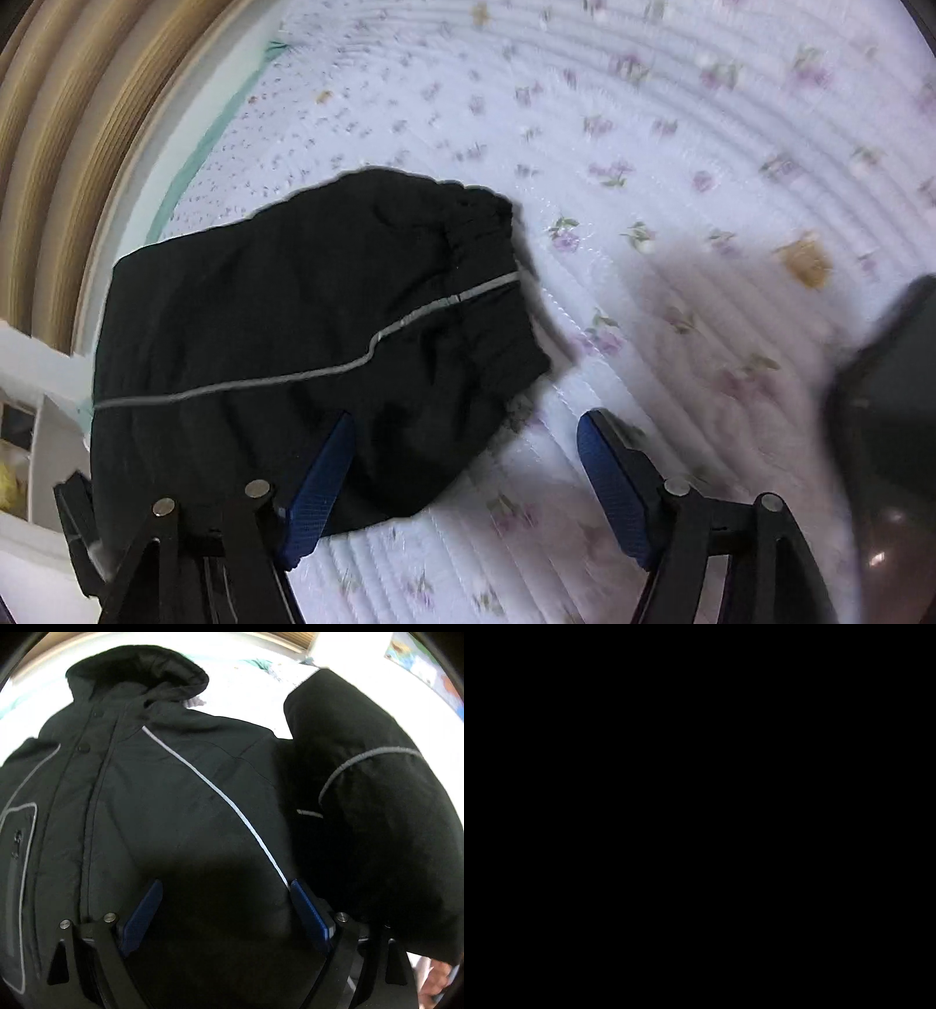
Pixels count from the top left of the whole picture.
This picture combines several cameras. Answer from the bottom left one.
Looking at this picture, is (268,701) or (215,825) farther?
(268,701)

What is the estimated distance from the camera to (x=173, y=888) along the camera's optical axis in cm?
10.9

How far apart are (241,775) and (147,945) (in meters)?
0.16

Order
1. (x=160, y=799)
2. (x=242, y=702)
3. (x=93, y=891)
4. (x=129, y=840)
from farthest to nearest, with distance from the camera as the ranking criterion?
(x=242, y=702) → (x=160, y=799) → (x=129, y=840) → (x=93, y=891)

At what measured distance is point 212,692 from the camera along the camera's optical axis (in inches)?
12.09

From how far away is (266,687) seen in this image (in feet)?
1.36

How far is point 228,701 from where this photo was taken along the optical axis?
29.1 cm

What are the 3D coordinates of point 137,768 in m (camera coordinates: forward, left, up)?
(0.141, 0.083, 0.056)

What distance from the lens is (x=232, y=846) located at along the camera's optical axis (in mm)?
130

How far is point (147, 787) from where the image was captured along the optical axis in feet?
0.44

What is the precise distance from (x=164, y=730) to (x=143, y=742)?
1.28 inches

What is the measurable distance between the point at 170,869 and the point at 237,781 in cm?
9.5

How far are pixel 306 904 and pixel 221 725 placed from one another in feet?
0.70

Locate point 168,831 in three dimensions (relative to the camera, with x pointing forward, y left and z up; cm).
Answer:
(12.1, 4.2, -0.1)

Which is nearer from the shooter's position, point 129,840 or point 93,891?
point 93,891

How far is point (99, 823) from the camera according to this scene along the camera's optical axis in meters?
0.11

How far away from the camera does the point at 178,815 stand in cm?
12.9
